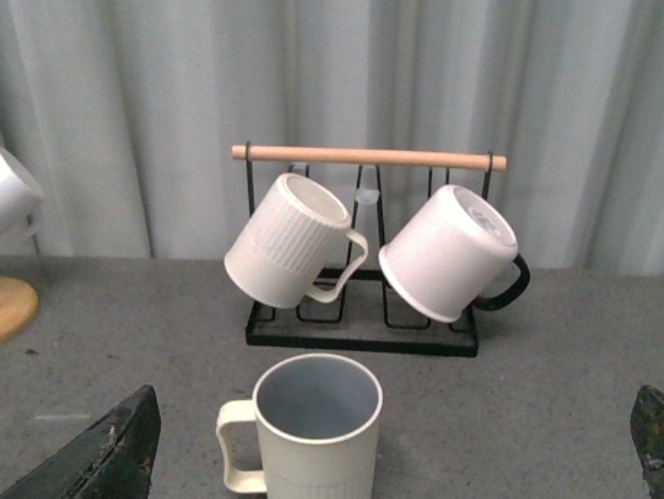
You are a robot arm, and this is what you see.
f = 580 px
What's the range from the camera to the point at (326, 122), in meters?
about 0.64 meters
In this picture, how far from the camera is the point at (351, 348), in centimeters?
about 56 centimeters
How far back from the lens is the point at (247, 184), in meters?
about 0.55 meters
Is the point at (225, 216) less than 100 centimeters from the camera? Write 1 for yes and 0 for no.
1
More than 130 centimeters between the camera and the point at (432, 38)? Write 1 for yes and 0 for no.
0
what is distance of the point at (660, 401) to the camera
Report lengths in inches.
about 4 inches
